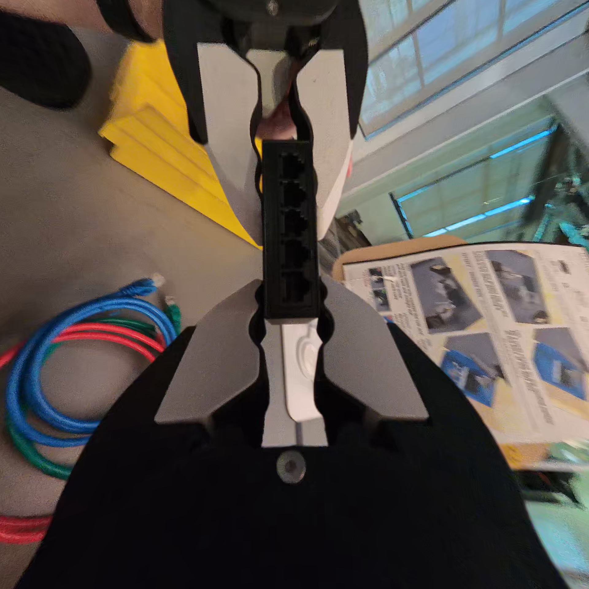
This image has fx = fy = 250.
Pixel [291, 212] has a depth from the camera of 110 mm.
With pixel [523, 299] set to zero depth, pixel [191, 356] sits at -294 mm.
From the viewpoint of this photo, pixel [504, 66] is 2471 mm away.
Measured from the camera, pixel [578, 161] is 2751 mm away.
